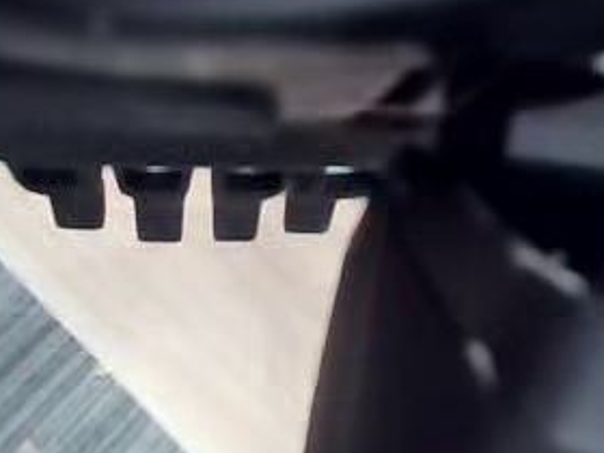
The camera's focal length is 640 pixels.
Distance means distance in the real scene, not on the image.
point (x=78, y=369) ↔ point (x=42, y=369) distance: 33 mm.
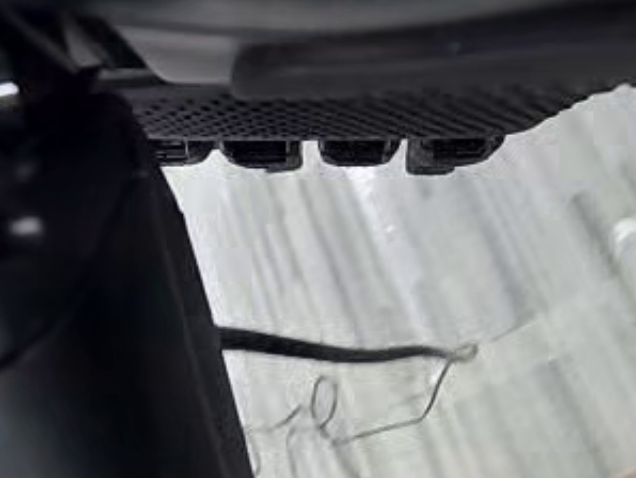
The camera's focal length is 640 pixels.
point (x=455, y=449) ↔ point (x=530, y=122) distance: 1016 mm.
